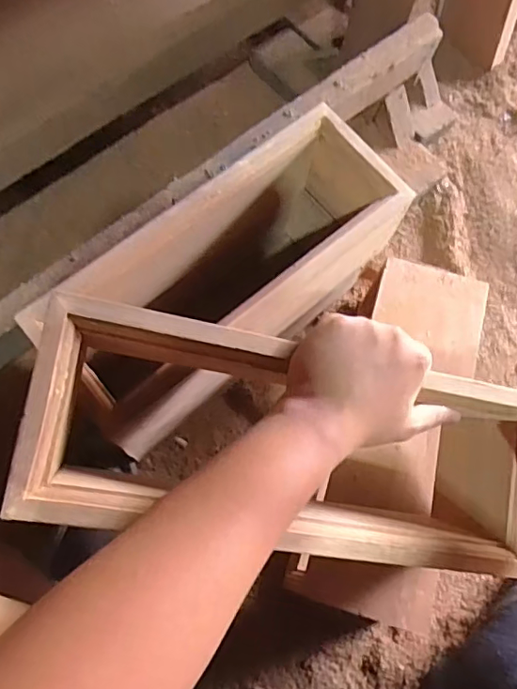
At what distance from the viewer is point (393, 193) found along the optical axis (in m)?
0.57

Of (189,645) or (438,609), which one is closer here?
(189,645)

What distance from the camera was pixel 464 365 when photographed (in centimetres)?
61.2

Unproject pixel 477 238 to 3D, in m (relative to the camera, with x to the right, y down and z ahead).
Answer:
(0.332, -0.160, 0.829)

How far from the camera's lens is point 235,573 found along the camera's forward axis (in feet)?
1.02

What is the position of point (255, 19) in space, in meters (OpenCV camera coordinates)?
(-0.004, -0.420, 0.706)

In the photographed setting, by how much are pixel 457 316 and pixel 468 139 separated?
0.39 m

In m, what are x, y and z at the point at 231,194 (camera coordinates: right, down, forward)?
(-0.027, -0.152, 0.554)

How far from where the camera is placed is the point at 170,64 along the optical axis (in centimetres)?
66.5

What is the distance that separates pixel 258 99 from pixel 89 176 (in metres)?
0.28

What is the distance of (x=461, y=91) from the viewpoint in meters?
0.88

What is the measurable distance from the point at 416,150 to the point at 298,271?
1.356 feet

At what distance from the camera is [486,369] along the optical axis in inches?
30.36

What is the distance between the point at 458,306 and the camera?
63.6 centimetres

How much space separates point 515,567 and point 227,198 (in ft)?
1.37

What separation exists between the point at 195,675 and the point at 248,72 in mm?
803

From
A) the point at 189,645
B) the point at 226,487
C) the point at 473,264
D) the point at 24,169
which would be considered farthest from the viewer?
the point at 473,264

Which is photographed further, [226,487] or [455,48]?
[455,48]

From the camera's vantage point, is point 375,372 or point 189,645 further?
point 375,372

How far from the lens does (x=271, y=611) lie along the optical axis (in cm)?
75.8

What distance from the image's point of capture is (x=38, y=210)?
2.491ft

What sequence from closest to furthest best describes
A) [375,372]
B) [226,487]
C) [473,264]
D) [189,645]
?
1. [189,645]
2. [226,487]
3. [375,372]
4. [473,264]

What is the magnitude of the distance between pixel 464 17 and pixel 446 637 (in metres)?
0.89
